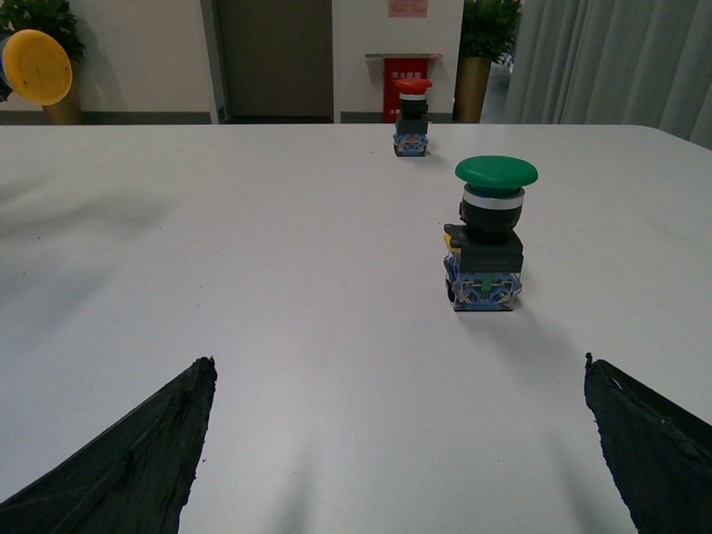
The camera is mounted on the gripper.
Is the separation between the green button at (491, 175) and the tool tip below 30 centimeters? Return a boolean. True
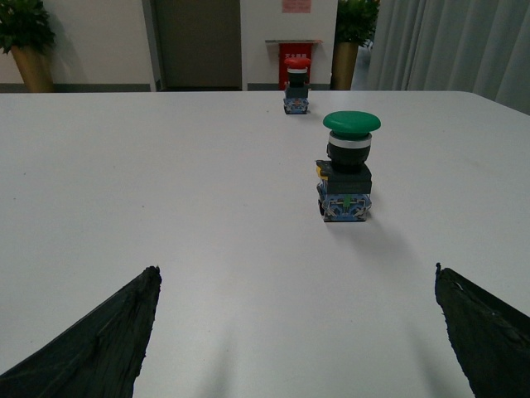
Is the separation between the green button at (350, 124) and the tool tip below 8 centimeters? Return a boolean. False
